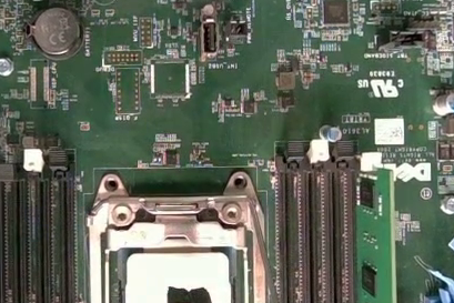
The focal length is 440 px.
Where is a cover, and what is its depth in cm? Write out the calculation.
Pixel: (169, 234)
Endpoints: (88, 260), (269, 260)
Apparent span = 269 - 88 = 181 px
True span ≈ 7.8 cm
Depth = focal length * true span / apparent span = 440 * 7.8 / 181 = 19.0 cm
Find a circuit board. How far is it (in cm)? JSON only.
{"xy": [253, 74], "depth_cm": 19.3}
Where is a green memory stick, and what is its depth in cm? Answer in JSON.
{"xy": [375, 262], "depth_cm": 17.0}
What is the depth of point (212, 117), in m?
0.192
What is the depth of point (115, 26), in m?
0.193
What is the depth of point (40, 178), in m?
0.182
